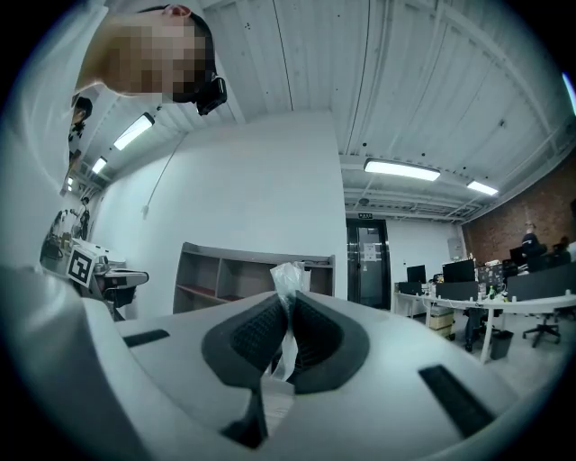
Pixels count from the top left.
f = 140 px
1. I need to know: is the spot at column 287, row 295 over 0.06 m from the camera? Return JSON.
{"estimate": true}
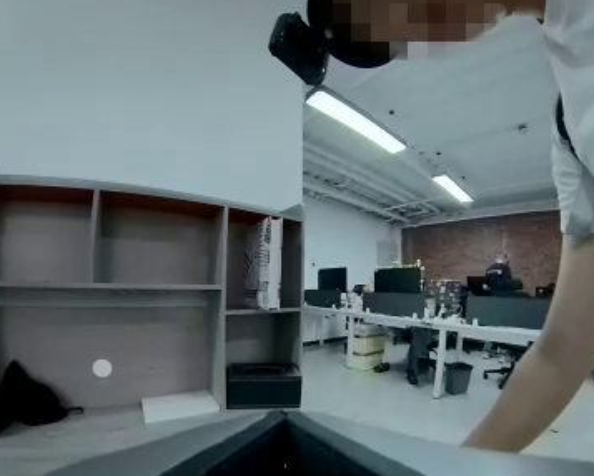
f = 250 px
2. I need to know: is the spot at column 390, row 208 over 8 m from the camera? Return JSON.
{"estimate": false}
